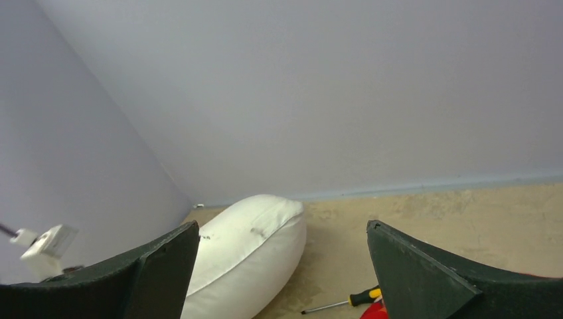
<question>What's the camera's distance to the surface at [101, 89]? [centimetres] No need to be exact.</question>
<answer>about 90 centimetres</answer>
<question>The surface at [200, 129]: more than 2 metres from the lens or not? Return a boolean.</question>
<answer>false</answer>
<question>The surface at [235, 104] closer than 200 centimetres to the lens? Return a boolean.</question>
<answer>true</answer>
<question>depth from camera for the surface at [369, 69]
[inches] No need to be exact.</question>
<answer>about 23 inches</answer>
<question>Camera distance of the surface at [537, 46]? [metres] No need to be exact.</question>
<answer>about 0.46 metres</answer>
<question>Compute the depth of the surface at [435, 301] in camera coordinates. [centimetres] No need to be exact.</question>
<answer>about 7 centimetres</answer>
